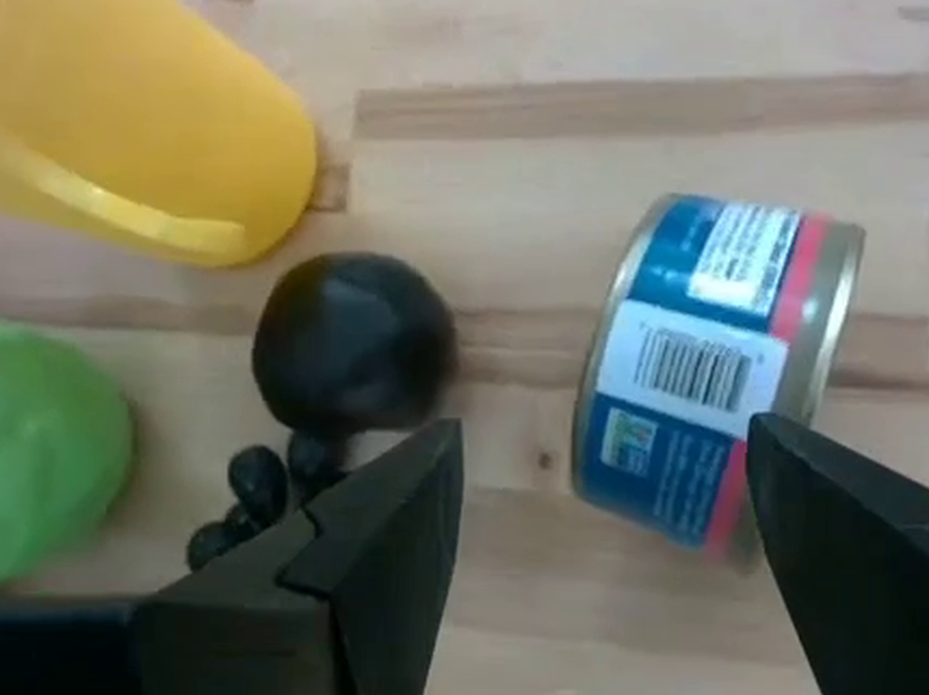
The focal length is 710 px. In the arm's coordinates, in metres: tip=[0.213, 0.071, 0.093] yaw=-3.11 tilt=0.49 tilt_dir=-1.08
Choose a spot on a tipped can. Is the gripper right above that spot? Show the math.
Tipped can: at (715, 373)
Where the gripper would land: (642, 440)
Error right in the image ≈ 0.014 m
Error up in the image ≈ 0.013 m
Image right, in the arm's axes = (cos(yaw), sin(yaw)) = (cos(-3.11), sin(-3.11)) = (-1.000, -0.032)
Image up, in the arm's axes = (-sin(yaw), cos(yaw)) = (0.032, -1.000)
Move = error right × image right + error up × image up = 0.014 × (-1.000, -0.032) + 0.013 × (0.032, -1.000) = (-0.014, -0.013) m
Target = tip + move = (0.213, 0.071) + (-0.014, -0.013) = (0.199, 0.058) m
Distance to move = √((-0.014)² + (-0.013)²) = 0.019 m
Lined up (within 0.02 m)? 0.019 < 0.02, so yes
